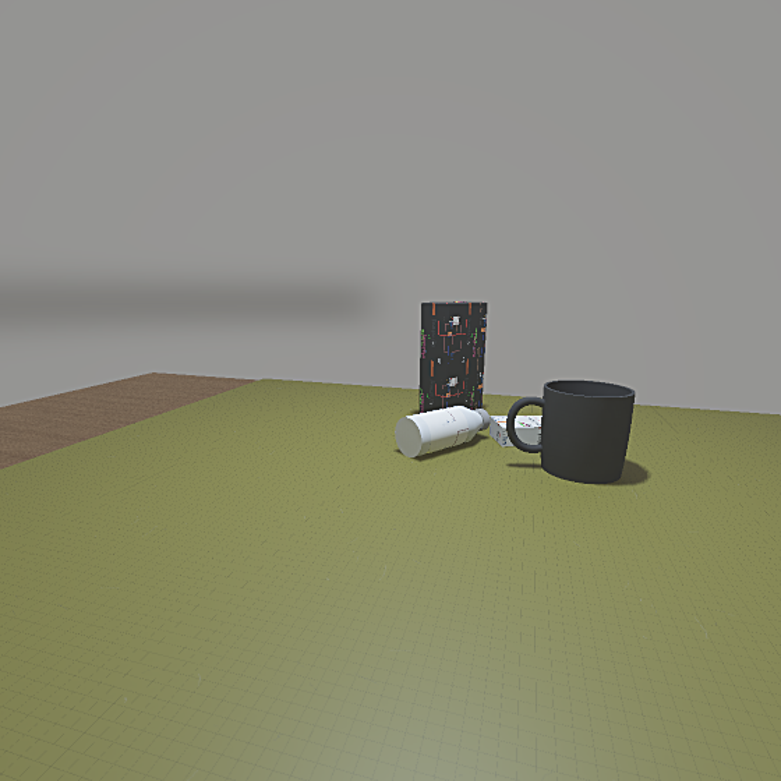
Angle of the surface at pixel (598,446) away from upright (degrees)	3 degrees
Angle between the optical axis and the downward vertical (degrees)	78 degrees
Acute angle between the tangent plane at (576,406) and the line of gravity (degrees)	0 degrees
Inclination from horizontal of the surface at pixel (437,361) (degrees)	90 degrees
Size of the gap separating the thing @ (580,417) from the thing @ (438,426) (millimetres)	68 millimetres
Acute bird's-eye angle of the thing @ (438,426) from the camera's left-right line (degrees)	39 degrees
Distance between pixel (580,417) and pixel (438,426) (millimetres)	164 millimetres
